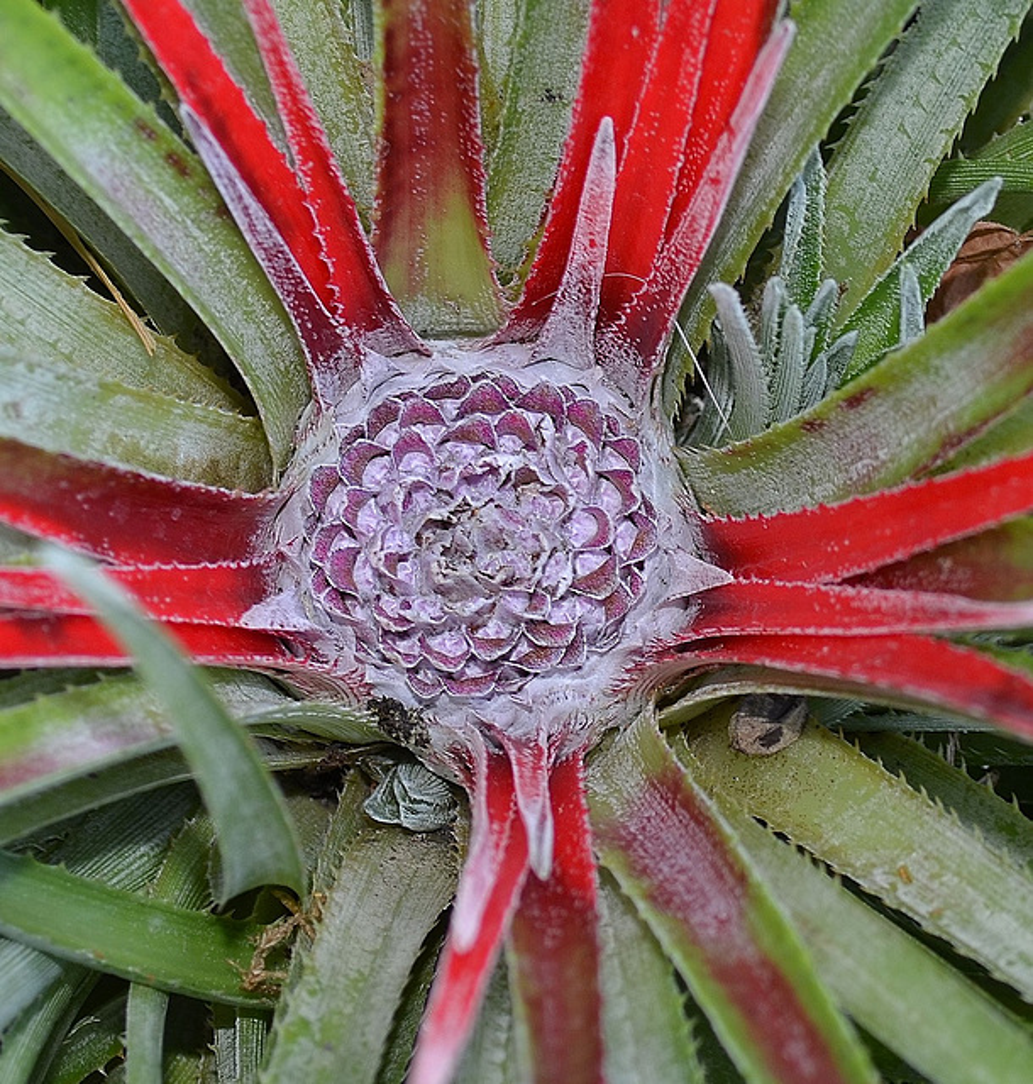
Operator: Estimate depth: the pink-tinged leaf located at [691, 226].
(1) 0.312 metres
(2) 0.155 metres
Robot: (1)
Operator: Is the camera closer to the narrow grass-like leaf located at [202, 742] than to the point at [427, 376]?
(1) No
(2) Yes
Robot: (2)
Operator: What's the camera's distance to the point at [307, 663]?
(1) 0.154 metres
(2) 0.319 metres
Robot: (2)
Operator: how far between the narrow grass-like leaf located at [202, 742] and the pink-tinged leaf located at [691, 226]
(1) 0.075 metres
(2) 0.121 metres
Robot: (2)
Operator: distance from camera to the point at [549, 424]?
(1) 0.186 metres
(2) 0.108 metres
(3) 0.321 metres
Robot: (3)
